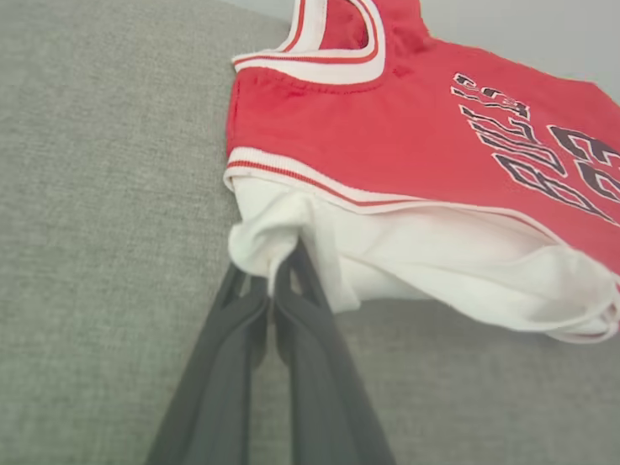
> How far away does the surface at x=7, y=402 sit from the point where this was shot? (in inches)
3.9in.
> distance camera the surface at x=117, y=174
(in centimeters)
It's 14.9cm away.
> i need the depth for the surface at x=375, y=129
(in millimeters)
224mm from the camera.
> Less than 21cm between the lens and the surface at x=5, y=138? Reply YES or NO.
YES
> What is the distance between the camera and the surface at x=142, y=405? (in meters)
0.109m.
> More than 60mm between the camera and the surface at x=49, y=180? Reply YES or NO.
YES
